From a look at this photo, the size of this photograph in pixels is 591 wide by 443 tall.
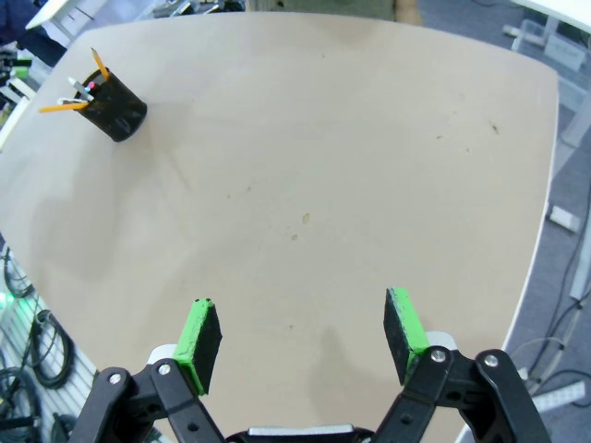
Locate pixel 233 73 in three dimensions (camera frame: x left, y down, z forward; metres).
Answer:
(0.092, -0.225, 0.446)

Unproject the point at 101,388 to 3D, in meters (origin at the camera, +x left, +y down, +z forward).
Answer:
(0.058, 0.047, 0.079)

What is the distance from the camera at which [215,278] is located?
34.6 centimetres

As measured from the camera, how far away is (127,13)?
8.920ft

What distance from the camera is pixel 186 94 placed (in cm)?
46.1

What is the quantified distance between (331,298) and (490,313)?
5.85 inches

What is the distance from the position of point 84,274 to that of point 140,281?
0.119m

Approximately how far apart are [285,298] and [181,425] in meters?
0.247

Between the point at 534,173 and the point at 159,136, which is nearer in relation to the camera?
the point at 534,173

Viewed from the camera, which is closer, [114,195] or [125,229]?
[125,229]

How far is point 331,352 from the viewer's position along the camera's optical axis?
287mm

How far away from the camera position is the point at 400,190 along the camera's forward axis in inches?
12.50

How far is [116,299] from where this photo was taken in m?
0.378

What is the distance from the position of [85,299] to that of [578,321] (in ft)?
4.575

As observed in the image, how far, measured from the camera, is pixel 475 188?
0.295 meters

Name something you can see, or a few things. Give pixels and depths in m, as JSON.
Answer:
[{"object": "pen holder", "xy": [117, 110], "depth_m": 0.428}]

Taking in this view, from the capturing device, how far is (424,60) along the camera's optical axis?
35.9cm

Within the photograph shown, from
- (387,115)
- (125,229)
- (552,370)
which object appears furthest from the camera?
(552,370)
